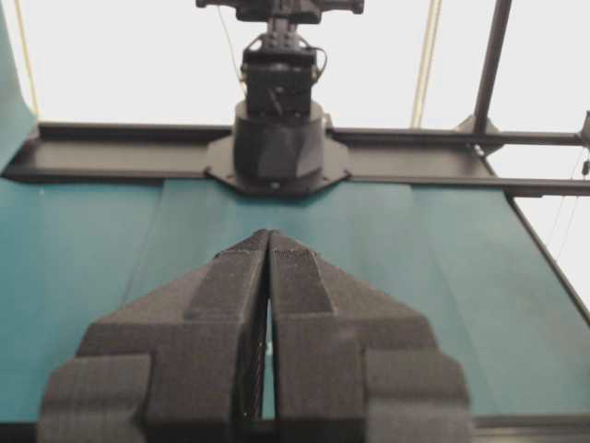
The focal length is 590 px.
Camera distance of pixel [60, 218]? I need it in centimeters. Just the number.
73.7

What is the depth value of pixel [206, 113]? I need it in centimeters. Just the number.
130.8

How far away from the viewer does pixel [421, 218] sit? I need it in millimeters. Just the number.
755

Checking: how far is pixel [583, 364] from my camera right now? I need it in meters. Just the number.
0.535

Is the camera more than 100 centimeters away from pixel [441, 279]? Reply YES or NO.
NO.

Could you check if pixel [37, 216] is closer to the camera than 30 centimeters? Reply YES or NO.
NO.

